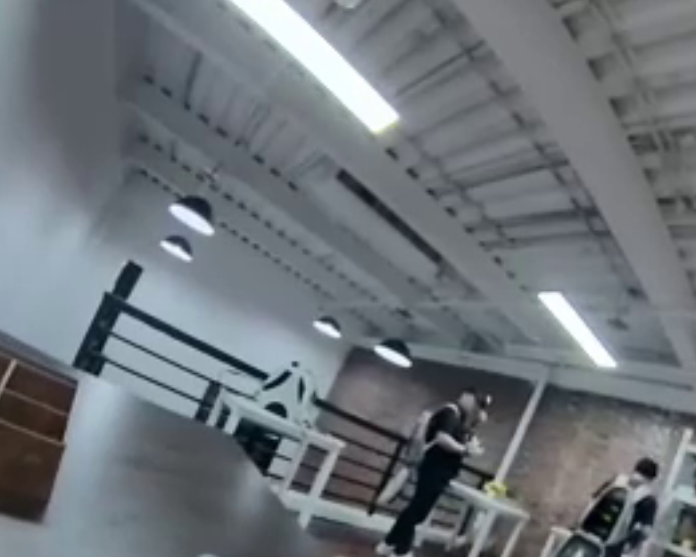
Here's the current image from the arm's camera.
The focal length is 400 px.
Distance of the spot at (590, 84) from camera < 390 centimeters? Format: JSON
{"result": true}

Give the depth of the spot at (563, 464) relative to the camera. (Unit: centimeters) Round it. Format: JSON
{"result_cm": 355}

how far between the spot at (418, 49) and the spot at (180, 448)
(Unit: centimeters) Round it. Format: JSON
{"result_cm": 239}

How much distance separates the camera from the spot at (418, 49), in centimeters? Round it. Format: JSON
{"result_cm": 238}

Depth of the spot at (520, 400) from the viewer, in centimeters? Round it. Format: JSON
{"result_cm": 431}

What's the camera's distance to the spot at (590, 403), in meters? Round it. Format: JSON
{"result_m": 3.76}

